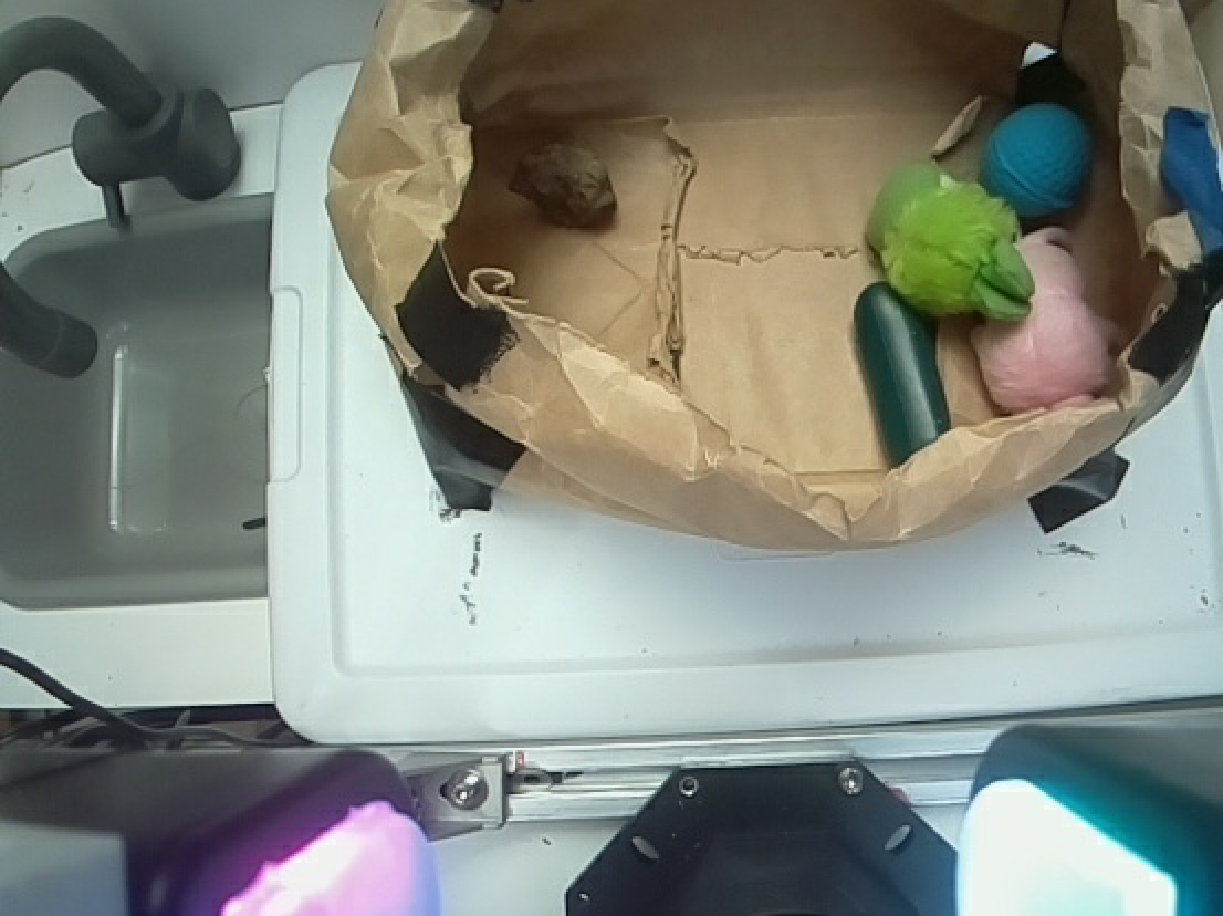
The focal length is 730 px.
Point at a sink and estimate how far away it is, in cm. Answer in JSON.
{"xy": [136, 436], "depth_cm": 32.6}
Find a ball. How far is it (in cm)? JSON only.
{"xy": [1040, 158], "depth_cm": 25.8}
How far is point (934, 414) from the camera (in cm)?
26.3
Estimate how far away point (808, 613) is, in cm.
28.2
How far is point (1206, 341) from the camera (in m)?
0.289
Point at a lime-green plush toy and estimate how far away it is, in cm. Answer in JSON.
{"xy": [952, 242], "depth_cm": 24.1}
